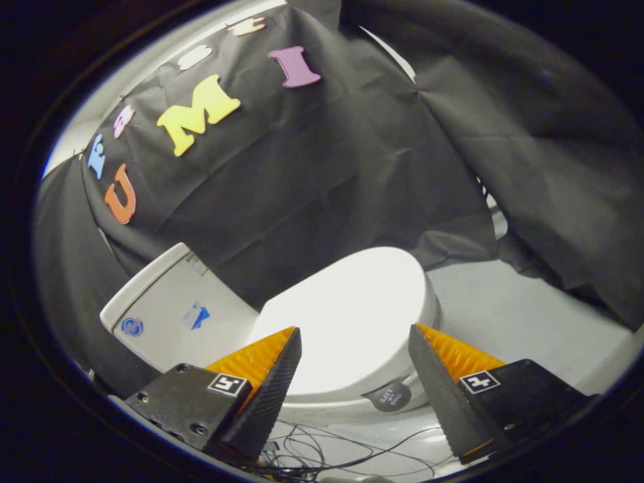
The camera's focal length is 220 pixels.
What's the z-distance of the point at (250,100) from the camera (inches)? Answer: 28.7 inches
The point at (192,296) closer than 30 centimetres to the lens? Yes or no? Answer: no
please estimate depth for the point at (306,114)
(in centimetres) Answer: 80.8 centimetres
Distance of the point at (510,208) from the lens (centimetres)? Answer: 49.0 centimetres
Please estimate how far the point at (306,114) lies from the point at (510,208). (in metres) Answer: 0.923 metres
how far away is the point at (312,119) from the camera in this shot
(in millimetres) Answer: 823 millimetres
